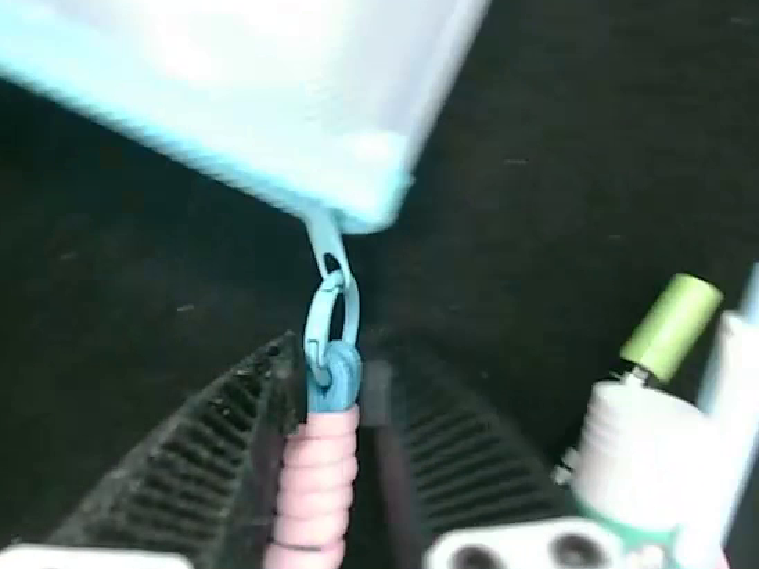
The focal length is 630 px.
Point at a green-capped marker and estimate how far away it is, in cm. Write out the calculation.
Position in the image: (672, 326)
Endpoints: (642, 368), (704, 280)
Span in pixels = √((704 - 642)² + (368 - 280)²) = 108 px
Physical span ≈ 2.6 cm
Distance = focal length · physical span / span in pixels = 630 · 2.6 / 108 = 15.2 cm
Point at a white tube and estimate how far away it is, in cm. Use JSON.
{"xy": [637, 452], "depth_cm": 12.2}
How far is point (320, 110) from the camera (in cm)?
14.2
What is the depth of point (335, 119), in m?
0.14
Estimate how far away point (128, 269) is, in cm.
13.2
